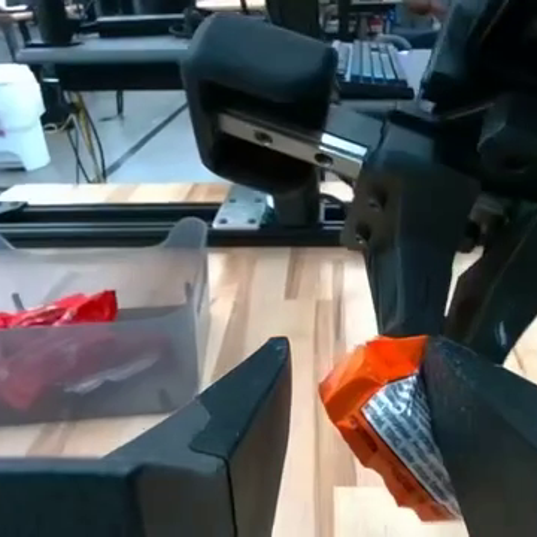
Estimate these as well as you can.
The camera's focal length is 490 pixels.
how far ahead of the gripper tips is the grey translucent bin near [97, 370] along its axis
A rough figure will do. Tell me briefly.
6 in along the approach axis.
In the wrist camera, up or down from the end effector centerline, how far is the grey translucent bin? A rough figure will do. Tell me briefly.
Move 4 in down.
Estimate the left/right move needed to align the gripper with the grey translucent bin. A rough figure will do. Tell me briefly.
6 in to the left, more or less.
